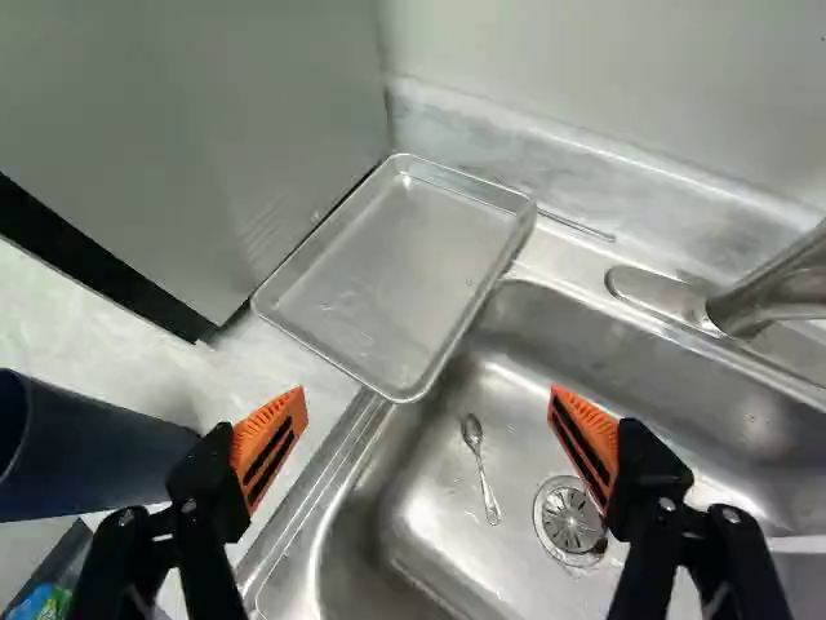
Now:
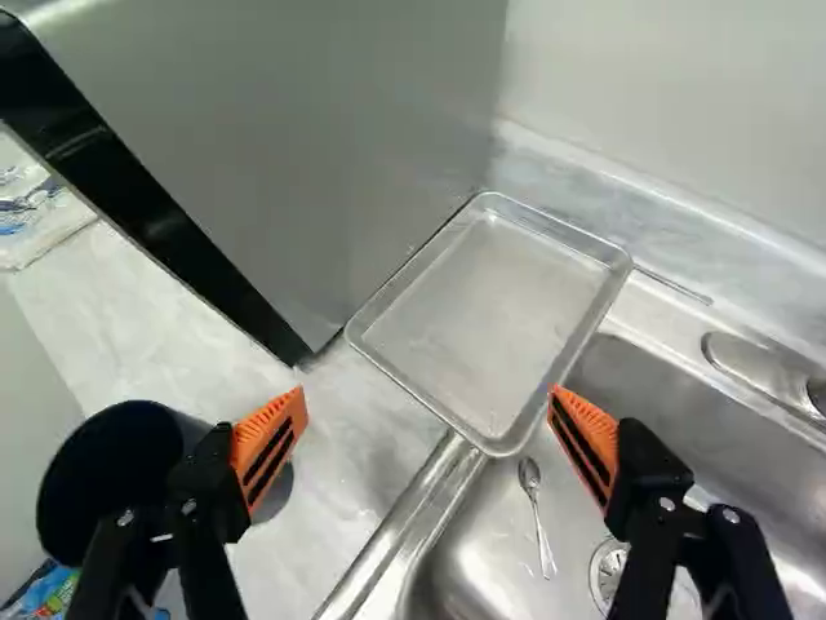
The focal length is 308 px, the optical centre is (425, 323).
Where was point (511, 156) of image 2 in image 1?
[415, 114]
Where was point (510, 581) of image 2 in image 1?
[457, 532]
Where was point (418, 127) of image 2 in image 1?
[282, 78]
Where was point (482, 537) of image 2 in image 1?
[426, 494]
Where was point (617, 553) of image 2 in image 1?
[560, 492]
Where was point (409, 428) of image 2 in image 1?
[324, 390]
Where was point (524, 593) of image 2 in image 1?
[472, 541]
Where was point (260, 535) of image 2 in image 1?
hidden
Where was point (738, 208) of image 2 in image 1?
[625, 141]
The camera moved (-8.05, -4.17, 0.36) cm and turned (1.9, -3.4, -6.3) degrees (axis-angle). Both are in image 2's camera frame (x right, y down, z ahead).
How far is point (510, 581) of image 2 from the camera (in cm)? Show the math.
Match in image 1: (457, 532)
Lens distortion: small
With the camera's turn undone = (457, 532) rotated by (-1.9, 3.4, 6.3) degrees = (452, 552)
Disparity in x = 452 - 510 = -58 px
Pixels from centre = 452 - 425 = 27 px
Depth = (focal length * move right - pixels from centre * move ahead) / disparity = (308 * (-8.05) - 27 * 0.36) / (-58) = (-2479.4 - 9.72) / (-58) = -2489.12 / (-58) = 42.9 cm
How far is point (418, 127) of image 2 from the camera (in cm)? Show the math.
Match in image 1: (282, 78)
Lens distortion: small
With the camera's turn undone = (282, 78) rotated by (-1.9, 3.4, 6.3) degrees = (332, 87)
Disparity in x = 332 - 418 = -86 px
Pixels from centre = 332 - 425 = -93 px
Depth = (focal length * move right - pixels from centre * move ahead) / disparity = (308 * (-8.05) - (-93) * 0.36) / (-86) = (-2479.4 - (-33.48)) / (-86) = -2445.92 / (-86) = 28.4 cm
